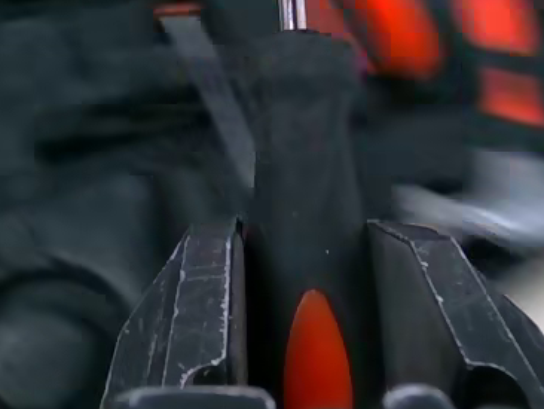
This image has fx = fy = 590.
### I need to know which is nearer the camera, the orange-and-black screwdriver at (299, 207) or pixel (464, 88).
The orange-and-black screwdriver at (299, 207)

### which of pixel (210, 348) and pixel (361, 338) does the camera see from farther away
Pixel (361, 338)

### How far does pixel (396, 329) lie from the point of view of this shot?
8.3 cm

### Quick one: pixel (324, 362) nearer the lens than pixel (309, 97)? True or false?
True

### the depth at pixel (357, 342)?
8.8 cm

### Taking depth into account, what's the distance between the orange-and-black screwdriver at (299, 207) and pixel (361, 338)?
2.4 cm

